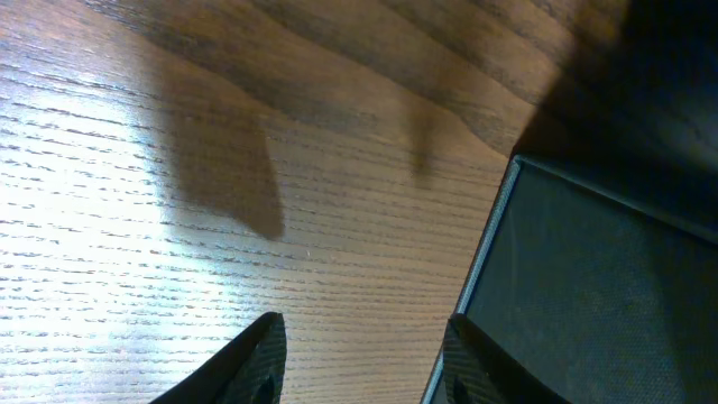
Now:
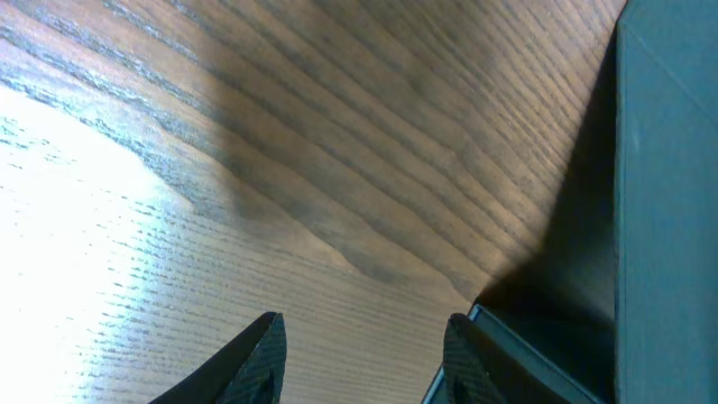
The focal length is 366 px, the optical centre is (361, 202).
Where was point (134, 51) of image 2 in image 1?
out of view
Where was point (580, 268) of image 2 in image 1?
[695, 81]
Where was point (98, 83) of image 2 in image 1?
out of view
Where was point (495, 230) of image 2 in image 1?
[532, 14]
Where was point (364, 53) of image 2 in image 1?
out of view
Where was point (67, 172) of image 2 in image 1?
out of view
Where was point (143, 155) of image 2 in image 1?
out of view
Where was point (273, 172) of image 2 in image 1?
out of view
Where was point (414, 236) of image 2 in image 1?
[372, 35]
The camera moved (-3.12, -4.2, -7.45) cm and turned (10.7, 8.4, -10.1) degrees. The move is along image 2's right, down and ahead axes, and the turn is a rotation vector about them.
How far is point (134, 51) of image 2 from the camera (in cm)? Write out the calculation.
Match in image 1: out of view, so can't triangulate
Depth by eye ≈ 10.9 cm
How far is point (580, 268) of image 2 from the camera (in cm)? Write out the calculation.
Match in image 1: (695, 81)
Lens distortion: small
With the camera's turn undone = (695, 81) rotated by (-10.7, -8.4, 10.1) degrees = (609, 209)
Parallax in y = 209 − 268 = -59 px
Pixels from centre = 209 − 202 = 7 px
Depth = (focal length × move down − pixels from centre × move ahead) / parallax = (366 × (-4.2) − 7 × (-7.45)) / (-59) = (-1537.2 − (-52.15)) / (-59) = -1485.05 / (-59) = 25.2 cm
